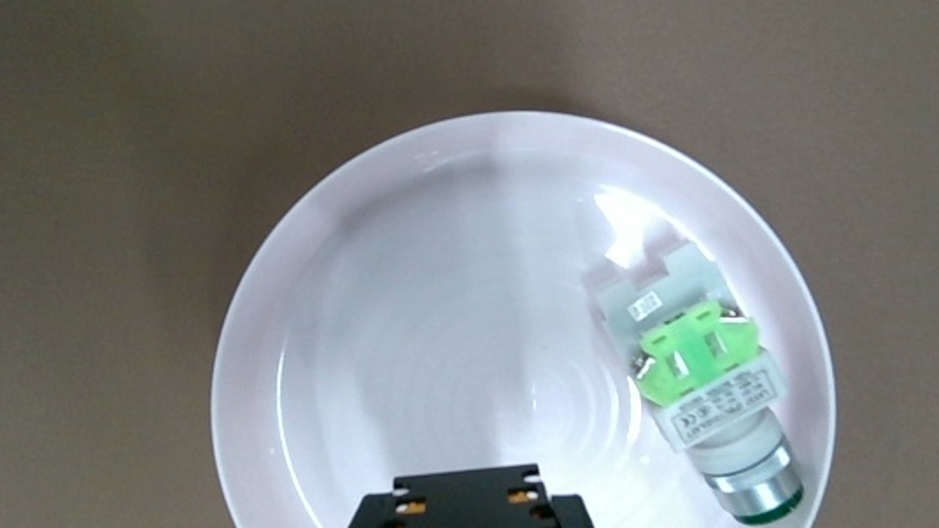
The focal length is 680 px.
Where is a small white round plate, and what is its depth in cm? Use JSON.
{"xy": [412, 330], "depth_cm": 21.3}
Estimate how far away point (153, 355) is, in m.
0.217
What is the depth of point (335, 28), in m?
0.201
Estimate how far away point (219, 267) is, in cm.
21.2
